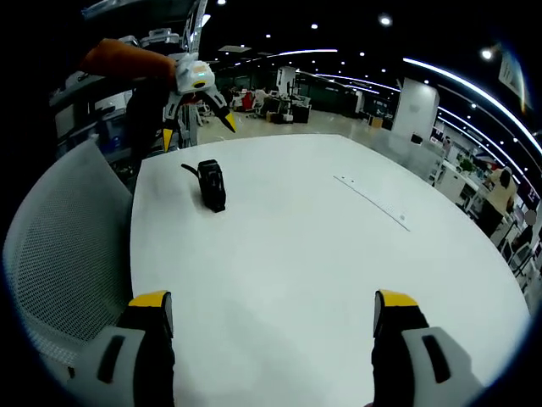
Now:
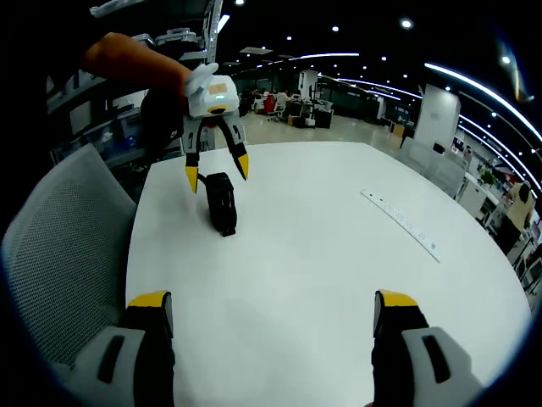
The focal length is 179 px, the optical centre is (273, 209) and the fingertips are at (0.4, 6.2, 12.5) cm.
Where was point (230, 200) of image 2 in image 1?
[220, 181]
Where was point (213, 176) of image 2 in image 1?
[204, 163]
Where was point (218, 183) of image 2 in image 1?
[208, 168]
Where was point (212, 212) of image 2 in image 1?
[204, 194]
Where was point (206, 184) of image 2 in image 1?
[196, 172]
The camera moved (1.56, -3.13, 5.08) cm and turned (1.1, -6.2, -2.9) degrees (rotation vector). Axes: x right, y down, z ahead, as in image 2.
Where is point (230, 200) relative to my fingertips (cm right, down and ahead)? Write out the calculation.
In image 1: (220, 181)
Lens distortion: too large to triangulate
Depth ~ 29.9 cm
Right of the camera = (x - centre x) * depth / focal length = (230 - 273) * 29.9 / 179 = -7.2 cm
Down from the camera = (y - centre y) * depth / focal length = (200 - 209) * 29.9 / 179 = -1.5 cm
From the fingertips = (right, down, depth) - fingertips = (-7.2, -1.5, 29.9) - (0.4, 6.2, 12.5) = (-7.6, -7.7, 17.4) cm
If I closed now, would that point be between the fingertips? no
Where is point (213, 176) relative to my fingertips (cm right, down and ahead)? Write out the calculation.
In image 1: (204, 163)
Lens distortion: too large to triangulate
Depth ~ 30.4 cm
Right of the camera ~ -10.6 cm
Down from the camera ~ -5.9 cm
From the fingertips = (right, down, depth) - fingertips = (-10.6, -5.9, 30.4) - (0.4, 6.2, 12.5) = (-11.0, -12.1, 17.9) cm
If I closed now, would that point be between the fingertips? no
